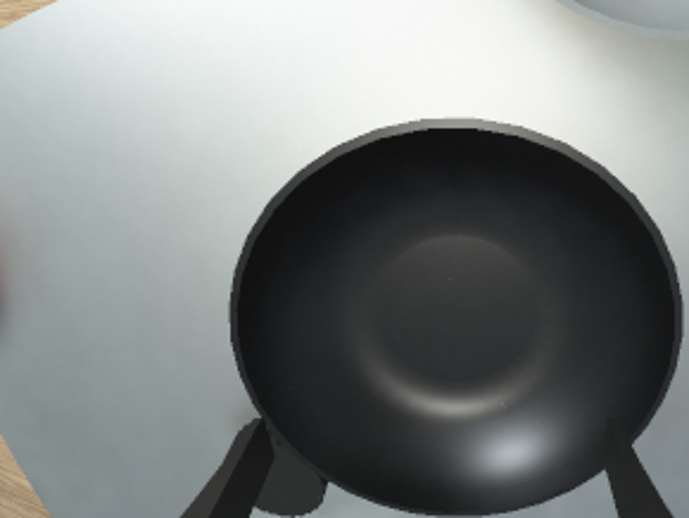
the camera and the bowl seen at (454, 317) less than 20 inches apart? yes
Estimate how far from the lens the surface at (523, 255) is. 7.4 inches
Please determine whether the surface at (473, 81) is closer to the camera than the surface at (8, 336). yes
